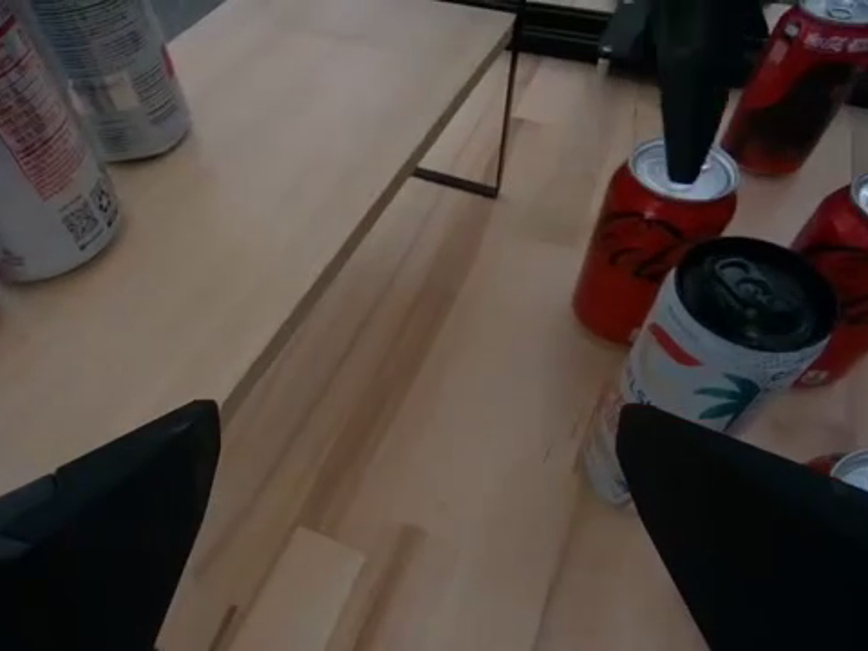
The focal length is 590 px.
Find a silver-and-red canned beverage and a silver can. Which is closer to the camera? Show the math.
Silver-and-red canned beverage: pixel (738, 324), depth ≈ 20.8 cm
Silver can: pixel (100, 33), depth ≈ 23.8 cm
Comparison: 20.8 < 23.8
Closer to the camera: silver-and-red canned beverage
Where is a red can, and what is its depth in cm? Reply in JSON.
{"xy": [827, 37], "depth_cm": 39.3}
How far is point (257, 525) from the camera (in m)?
0.33
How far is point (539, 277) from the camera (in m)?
0.43
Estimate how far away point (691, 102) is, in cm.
16.6
